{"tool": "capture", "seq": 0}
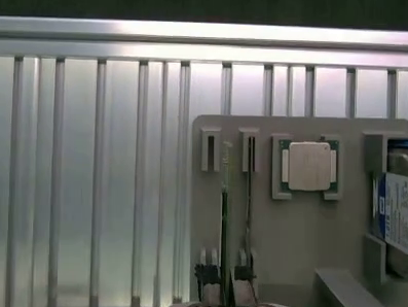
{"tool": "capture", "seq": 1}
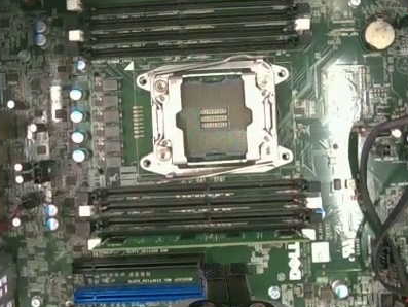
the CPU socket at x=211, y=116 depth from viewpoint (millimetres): 274
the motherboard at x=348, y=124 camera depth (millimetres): 274
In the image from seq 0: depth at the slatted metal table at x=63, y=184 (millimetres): 384
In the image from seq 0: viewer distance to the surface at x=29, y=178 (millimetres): 384
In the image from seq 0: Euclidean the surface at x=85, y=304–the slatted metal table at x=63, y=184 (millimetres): 115
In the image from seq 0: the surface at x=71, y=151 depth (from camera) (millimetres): 383
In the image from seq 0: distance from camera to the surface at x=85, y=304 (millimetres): 390
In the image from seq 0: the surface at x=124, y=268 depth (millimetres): 389
